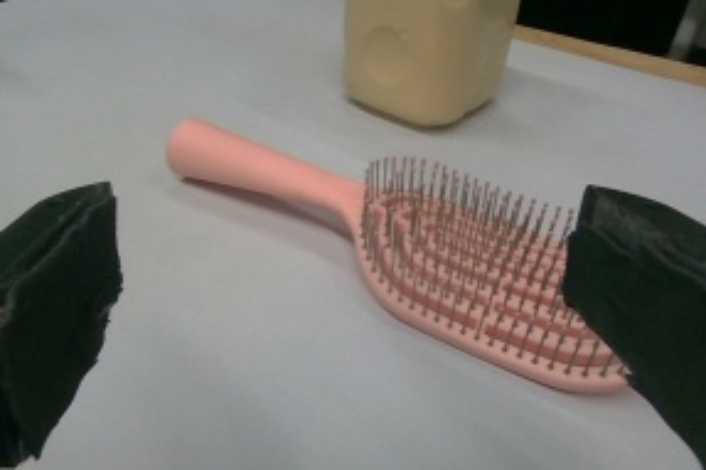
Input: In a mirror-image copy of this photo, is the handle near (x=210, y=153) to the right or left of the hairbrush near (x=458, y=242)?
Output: right
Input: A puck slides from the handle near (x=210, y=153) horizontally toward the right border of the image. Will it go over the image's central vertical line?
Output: yes
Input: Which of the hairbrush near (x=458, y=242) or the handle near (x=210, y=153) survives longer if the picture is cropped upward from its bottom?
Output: the handle
